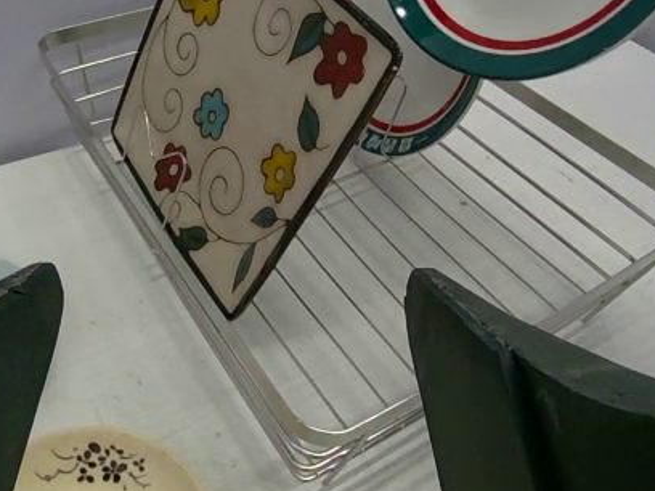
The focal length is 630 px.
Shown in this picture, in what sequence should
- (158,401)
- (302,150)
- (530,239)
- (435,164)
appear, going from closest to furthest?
(302,150) → (158,401) → (530,239) → (435,164)

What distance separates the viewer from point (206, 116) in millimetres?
425

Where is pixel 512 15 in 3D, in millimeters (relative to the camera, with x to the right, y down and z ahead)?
(113, -142, 394)

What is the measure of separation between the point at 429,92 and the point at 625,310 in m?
0.22

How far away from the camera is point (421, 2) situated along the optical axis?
0.42 metres

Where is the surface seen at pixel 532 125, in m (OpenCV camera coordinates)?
(0.205, -0.122, 0.657)

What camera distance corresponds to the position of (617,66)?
75.8 centimetres

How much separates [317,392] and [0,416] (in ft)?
1.04

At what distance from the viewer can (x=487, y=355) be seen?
0.10 metres

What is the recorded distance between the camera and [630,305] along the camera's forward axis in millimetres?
505

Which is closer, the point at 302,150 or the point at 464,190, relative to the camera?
the point at 302,150

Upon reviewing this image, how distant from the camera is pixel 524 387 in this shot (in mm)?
89

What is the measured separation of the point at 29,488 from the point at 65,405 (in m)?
0.06

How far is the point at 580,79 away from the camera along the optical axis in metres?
0.73

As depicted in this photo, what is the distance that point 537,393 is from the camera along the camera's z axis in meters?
0.09

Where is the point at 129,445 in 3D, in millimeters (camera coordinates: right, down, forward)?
(-117, 118, 365)

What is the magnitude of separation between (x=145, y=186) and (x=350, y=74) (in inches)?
8.28

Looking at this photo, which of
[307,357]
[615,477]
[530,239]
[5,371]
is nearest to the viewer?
[615,477]

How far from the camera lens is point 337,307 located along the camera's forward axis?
46.9 centimetres

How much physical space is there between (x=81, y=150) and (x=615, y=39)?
1.414 ft

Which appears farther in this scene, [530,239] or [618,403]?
[530,239]

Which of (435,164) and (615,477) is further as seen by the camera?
(435,164)

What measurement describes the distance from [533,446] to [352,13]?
11.29 inches
